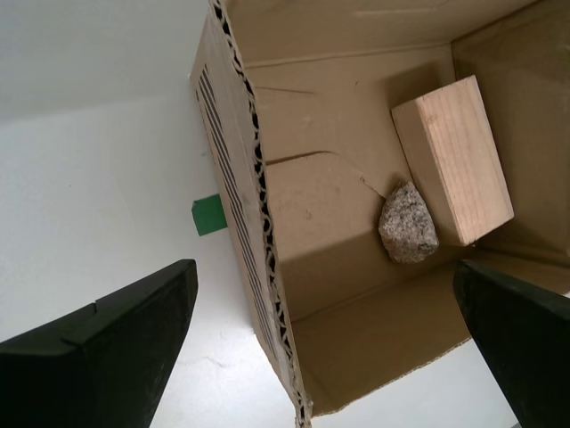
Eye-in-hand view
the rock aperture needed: 0.042 m
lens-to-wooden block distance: 0.266 m
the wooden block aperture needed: 0.068 m
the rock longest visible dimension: 0.061 m
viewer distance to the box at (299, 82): 0.263 m
